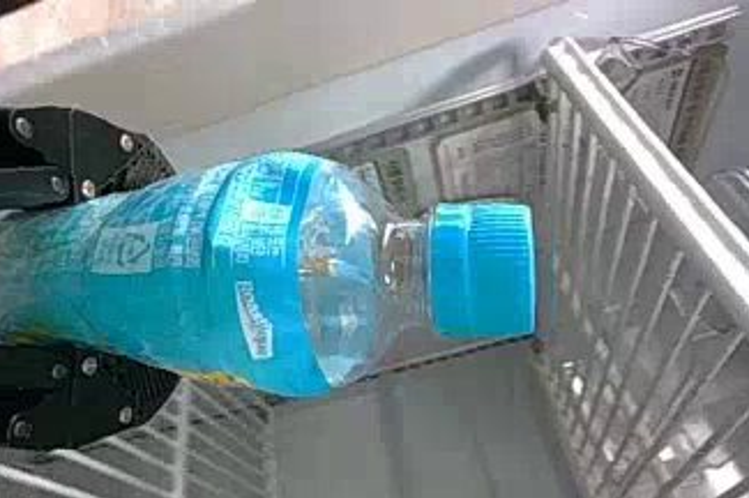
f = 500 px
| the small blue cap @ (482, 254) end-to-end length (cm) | 3 |
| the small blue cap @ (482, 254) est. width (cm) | 2 |
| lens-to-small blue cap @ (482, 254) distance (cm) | 11 |
